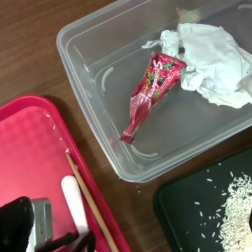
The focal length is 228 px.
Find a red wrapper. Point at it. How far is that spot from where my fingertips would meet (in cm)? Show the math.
Where the fingertips would meet: pixel (141, 208), depth: about 9.5 cm
Red wrapper: pixel (150, 88), depth: about 31.6 cm
Forward = object depth - fingertip depth = 31.6 - 9.5 = 22.1 cm
Right of the fingertips: about 1.3 cm
Down from the fingertips: about -8.6 cm
Distance = sqrt(forward^2 + right^2 + down^2) = sqrt(22.1^2 + 1.3^2 + (-8.6)^2) = 23.7 cm
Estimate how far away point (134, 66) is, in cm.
34.0
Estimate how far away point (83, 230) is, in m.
0.295
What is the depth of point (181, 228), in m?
0.300
